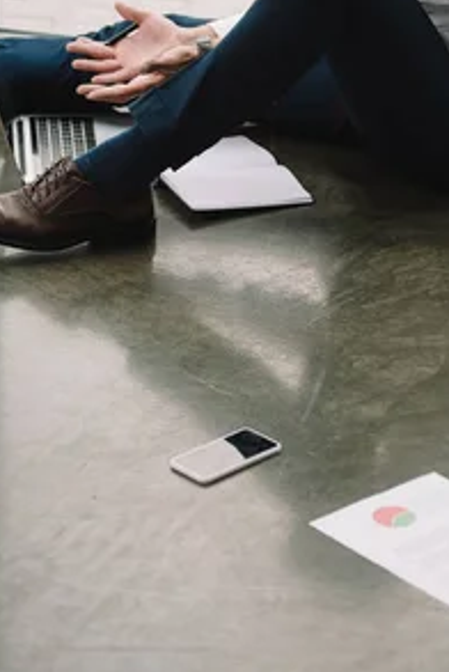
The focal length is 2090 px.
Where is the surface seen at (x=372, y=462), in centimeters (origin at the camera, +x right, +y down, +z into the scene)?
(22, 19, 318)

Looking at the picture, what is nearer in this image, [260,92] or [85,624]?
[85,624]

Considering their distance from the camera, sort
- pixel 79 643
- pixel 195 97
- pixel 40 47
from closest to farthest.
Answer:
pixel 79 643 < pixel 195 97 < pixel 40 47

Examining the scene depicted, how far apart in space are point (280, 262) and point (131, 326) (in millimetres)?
414

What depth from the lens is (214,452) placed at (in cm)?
318

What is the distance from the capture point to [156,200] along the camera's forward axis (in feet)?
13.8

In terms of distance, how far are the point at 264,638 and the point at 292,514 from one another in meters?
0.33

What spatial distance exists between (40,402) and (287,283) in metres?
0.67

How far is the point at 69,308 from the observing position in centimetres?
369

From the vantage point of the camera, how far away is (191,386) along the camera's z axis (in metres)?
3.40

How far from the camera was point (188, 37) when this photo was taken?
3.99 m

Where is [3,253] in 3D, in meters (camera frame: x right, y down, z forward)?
(-0.41, -0.15, 3.92)

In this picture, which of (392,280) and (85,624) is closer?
(85,624)

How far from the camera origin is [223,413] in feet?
10.9

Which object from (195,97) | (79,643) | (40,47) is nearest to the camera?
(79,643)

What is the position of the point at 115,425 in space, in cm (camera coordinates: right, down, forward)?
(-17, 14, 326)

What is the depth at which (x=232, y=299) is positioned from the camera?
12.3 ft

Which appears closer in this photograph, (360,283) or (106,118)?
(360,283)

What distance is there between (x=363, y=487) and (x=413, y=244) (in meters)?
0.99

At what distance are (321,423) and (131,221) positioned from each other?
0.80m

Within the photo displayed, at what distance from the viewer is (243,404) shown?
3.35m

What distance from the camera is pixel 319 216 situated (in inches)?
163

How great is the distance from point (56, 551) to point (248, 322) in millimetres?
861
